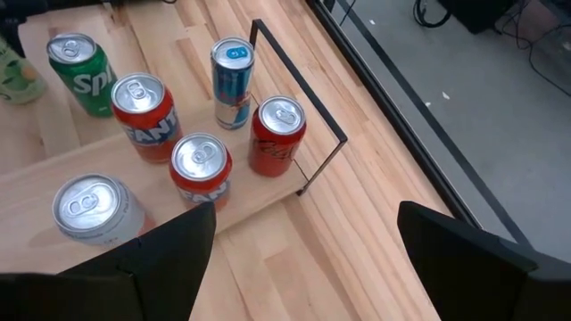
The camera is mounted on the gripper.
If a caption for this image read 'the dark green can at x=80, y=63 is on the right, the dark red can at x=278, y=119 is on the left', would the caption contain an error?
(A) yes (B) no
A
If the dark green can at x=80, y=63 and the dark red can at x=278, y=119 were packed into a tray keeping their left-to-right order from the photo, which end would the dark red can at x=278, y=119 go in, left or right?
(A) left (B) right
B
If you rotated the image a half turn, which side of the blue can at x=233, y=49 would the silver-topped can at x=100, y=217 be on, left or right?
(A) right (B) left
A
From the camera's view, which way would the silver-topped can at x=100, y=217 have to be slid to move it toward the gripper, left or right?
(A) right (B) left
A
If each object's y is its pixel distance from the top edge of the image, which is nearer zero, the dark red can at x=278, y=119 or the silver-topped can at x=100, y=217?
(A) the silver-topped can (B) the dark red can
B
